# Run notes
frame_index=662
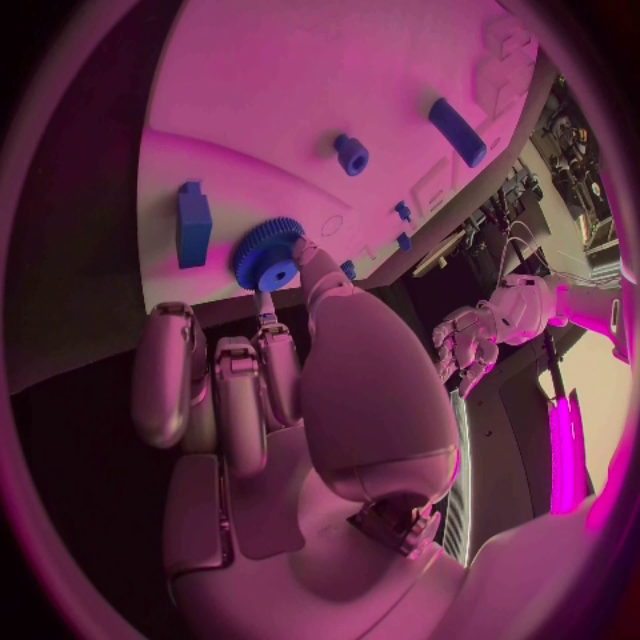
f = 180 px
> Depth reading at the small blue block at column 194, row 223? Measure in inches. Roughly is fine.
2 inches
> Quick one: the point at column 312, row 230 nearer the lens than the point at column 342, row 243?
yep
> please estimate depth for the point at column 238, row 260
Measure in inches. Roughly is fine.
5 inches
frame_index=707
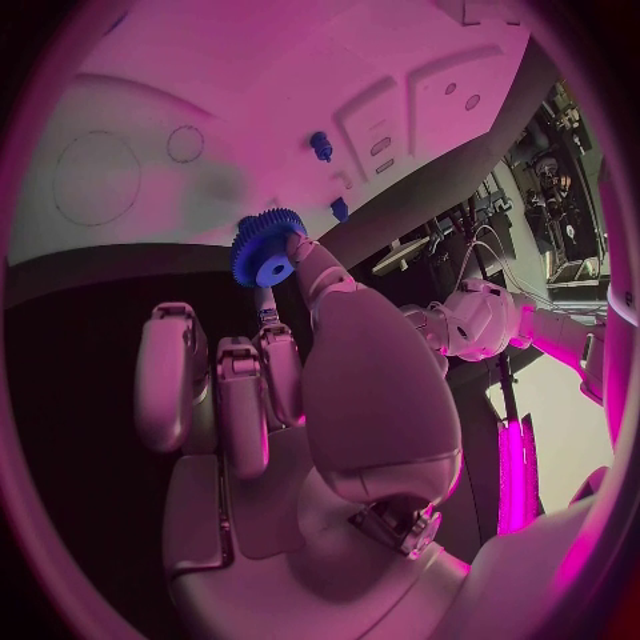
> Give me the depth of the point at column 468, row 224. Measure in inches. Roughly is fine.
22 inches
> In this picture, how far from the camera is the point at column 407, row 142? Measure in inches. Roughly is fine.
6 inches
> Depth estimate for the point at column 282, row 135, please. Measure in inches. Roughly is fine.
4 inches
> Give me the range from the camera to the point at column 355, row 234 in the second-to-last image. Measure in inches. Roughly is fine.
8 inches
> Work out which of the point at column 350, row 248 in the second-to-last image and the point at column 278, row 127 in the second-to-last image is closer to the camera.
the point at column 278, row 127 in the second-to-last image
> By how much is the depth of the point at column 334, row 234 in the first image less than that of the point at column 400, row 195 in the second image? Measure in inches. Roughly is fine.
5 inches
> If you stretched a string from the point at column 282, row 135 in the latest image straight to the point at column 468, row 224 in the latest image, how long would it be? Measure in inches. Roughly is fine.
33 inches
